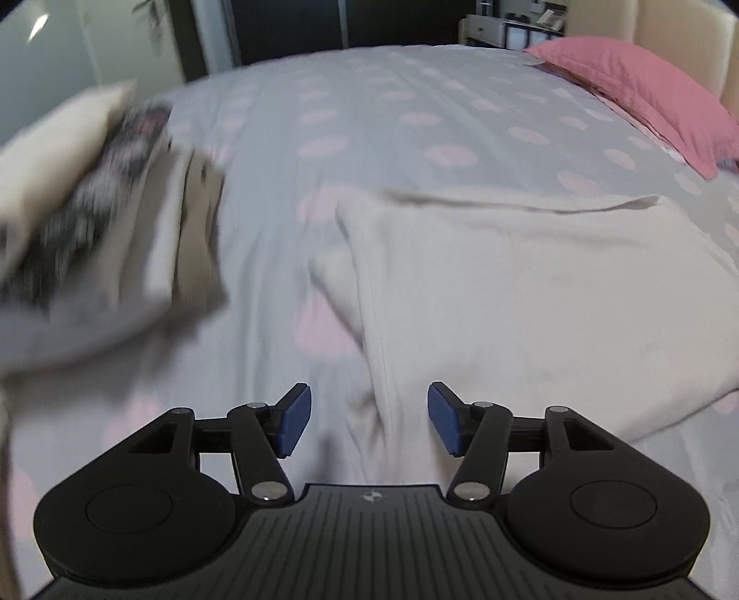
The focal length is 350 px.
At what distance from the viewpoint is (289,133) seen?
492 millimetres

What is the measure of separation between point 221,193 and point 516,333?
0.366 m

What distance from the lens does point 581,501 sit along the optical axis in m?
0.050

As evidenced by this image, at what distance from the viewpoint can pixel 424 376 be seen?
0.205 metres

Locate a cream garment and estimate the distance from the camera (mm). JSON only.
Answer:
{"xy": [531, 286], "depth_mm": 249}

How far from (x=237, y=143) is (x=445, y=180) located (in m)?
0.344

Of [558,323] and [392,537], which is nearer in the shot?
[392,537]

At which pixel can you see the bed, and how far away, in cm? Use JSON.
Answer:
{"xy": [415, 116], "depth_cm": 51.7}

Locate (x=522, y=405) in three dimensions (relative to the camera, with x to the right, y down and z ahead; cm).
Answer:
(9.2, 5.8, 19.3)

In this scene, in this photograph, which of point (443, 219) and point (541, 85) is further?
point (541, 85)

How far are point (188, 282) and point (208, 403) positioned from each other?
0.091 metres

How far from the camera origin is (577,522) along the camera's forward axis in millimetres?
45

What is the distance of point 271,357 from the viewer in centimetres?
23.6

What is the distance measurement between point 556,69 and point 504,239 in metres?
1.061

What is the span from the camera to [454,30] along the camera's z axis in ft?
5.431

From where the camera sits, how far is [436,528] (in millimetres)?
51

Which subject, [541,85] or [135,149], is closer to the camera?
[135,149]

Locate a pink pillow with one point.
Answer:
[646, 106]

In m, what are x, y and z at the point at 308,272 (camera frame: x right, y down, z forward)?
(-0.053, -0.032, 0.287)

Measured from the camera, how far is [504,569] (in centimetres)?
4.0
